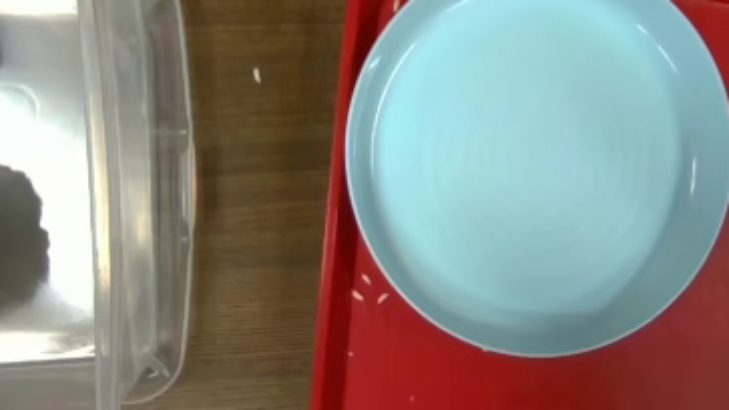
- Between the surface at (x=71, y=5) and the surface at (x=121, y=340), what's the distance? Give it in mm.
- 163 millimeters
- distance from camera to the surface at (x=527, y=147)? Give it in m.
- 0.308 meters from the camera.
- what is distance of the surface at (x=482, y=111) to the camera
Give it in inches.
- It's about 12.0 inches away.
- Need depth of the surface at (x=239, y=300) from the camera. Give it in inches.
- I'd estimate 12.2 inches.
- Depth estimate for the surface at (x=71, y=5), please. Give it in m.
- Roughly 0.303 meters from the viewpoint.
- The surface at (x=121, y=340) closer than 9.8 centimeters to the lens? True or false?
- False
